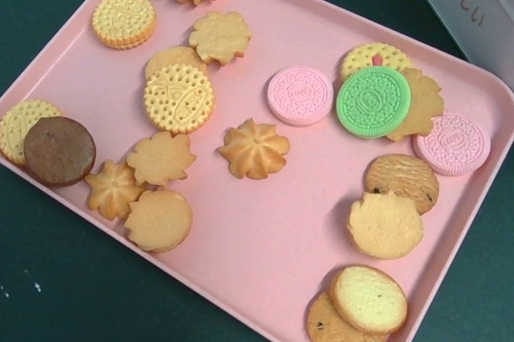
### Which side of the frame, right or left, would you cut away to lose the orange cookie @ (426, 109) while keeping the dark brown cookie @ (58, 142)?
right

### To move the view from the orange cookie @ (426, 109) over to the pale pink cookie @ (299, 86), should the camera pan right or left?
left

